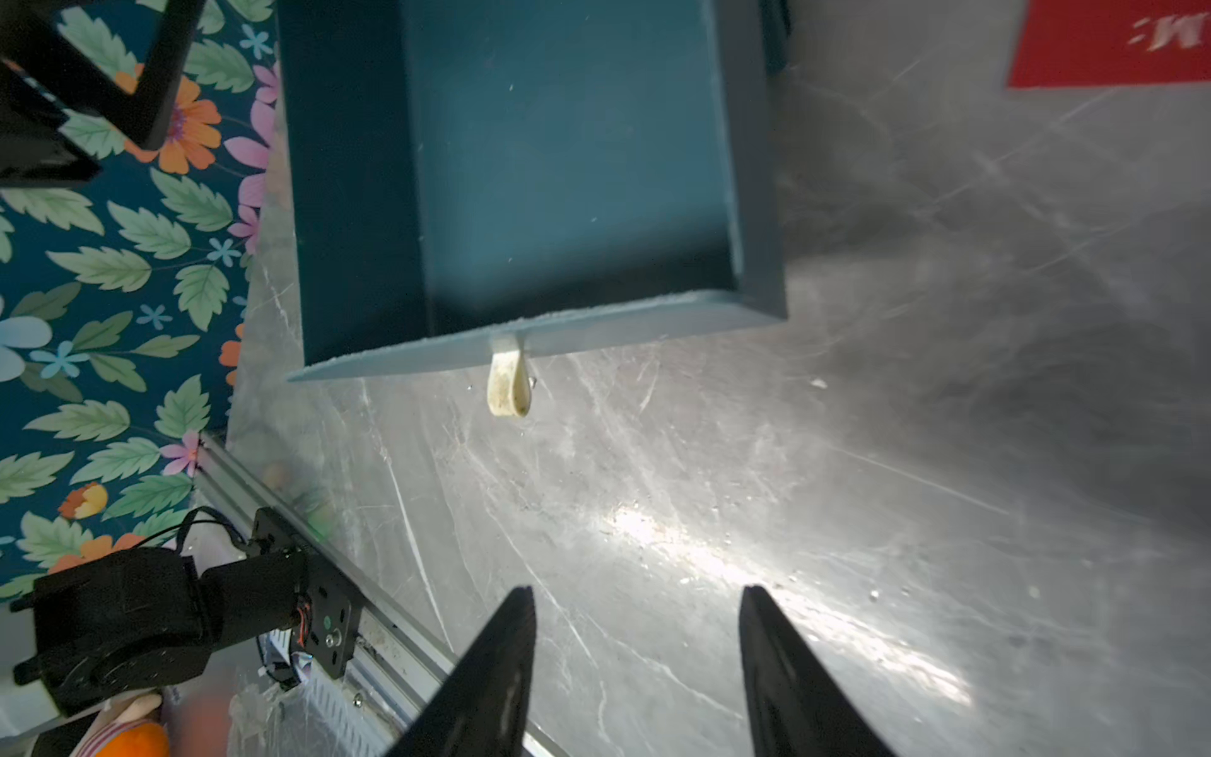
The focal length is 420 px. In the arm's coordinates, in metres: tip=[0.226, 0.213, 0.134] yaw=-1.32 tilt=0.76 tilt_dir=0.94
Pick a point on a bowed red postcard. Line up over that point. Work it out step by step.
Bowed red postcard: pixel (1104, 43)
Spot straight below the gripper: (757, 510)
Error right in the picture ≈ 0.125 m
Error up in the picture ≈ 0.166 m
Picture right, in the arm's axes = (cos(yaw), sin(yaw)) = (cos(-1.32), sin(-1.32)) = (0.248, -0.969)
Picture up, in the arm's axes = (-sin(yaw), cos(yaw)) = (0.969, 0.248)
Move = error right × picture right + error up × picture up = 0.125 × (0.248, -0.969) + 0.166 × (0.969, 0.248) = (0.192, -0.080) m
Goal = tip + move = (0.226, 0.213) + (0.192, -0.080) = (0.418, 0.133) m
Length of the move = √(0.192² + (-0.080)²) = 0.208 m
Lined up already (within 0.02 m)? 0.208 ≥ 0.02, so no
